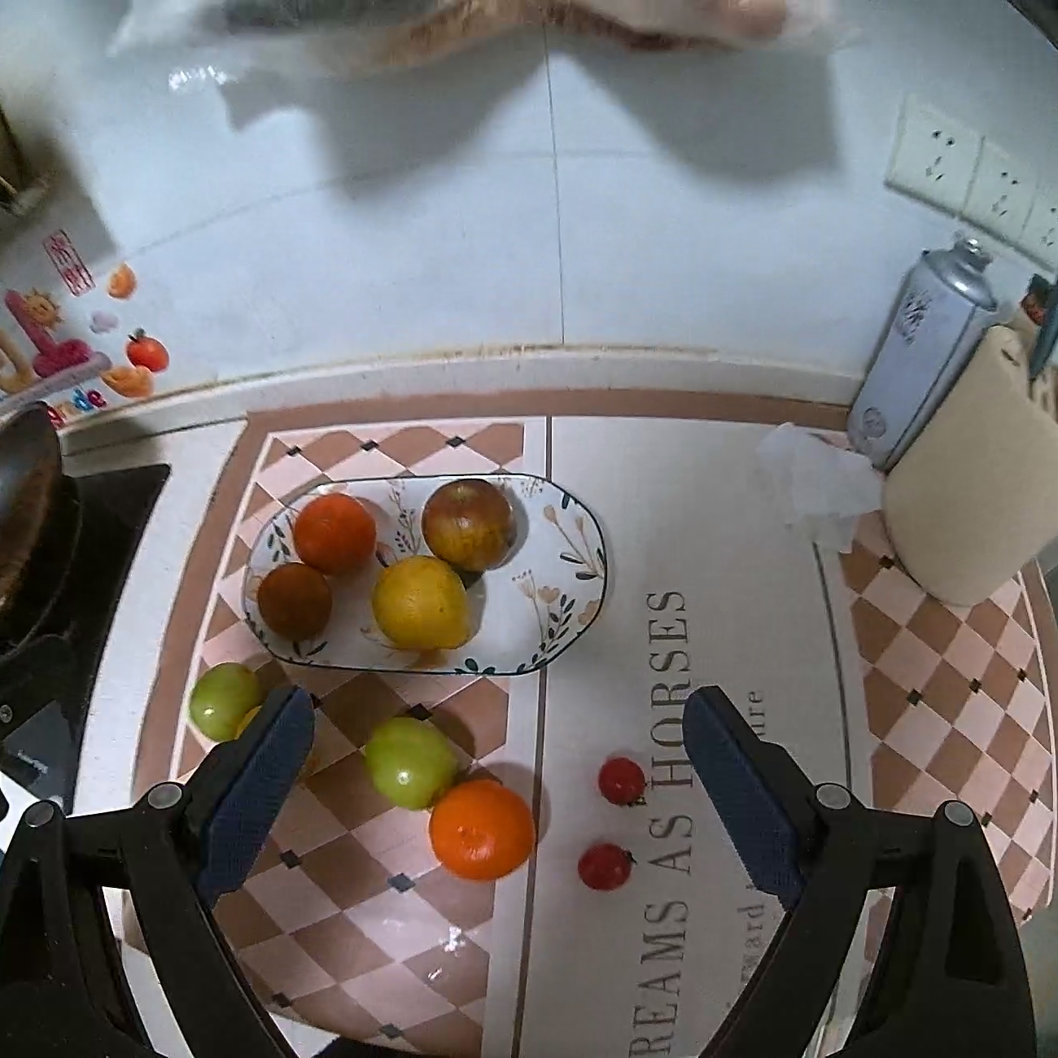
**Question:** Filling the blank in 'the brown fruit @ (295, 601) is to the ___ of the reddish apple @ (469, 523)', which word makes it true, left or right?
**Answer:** left

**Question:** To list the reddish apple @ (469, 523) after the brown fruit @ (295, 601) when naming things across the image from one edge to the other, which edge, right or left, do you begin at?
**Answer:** left

